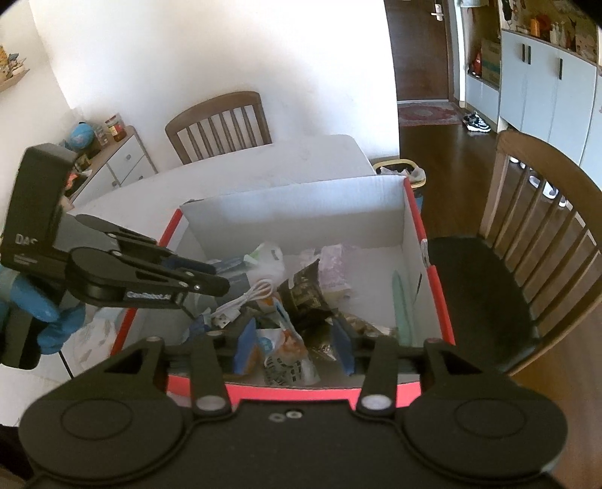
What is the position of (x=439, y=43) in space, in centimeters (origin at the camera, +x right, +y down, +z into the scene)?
(144.1, -213.3, 189.7)

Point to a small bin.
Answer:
(399,173)

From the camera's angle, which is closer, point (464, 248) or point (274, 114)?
point (464, 248)

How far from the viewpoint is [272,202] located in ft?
1.033

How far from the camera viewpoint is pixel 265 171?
1.798ft

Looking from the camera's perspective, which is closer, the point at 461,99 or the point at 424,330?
the point at 424,330

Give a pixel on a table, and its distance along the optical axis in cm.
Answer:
(276,161), 56.9 cm

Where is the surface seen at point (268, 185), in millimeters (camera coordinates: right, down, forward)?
(-49, -133, 511)

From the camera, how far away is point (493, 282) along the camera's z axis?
58.7 centimetres

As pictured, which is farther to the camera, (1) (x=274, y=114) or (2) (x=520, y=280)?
(1) (x=274, y=114)

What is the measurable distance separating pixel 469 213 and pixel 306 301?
59.39 inches

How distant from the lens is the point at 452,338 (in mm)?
155

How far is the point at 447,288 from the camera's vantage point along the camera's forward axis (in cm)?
61.8

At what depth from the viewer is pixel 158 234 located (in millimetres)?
498

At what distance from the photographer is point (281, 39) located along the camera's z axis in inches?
35.52

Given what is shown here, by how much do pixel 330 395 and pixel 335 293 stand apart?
0.125m

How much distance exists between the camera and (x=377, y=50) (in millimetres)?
916

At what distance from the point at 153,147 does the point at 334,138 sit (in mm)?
1118

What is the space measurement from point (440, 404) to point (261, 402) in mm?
41
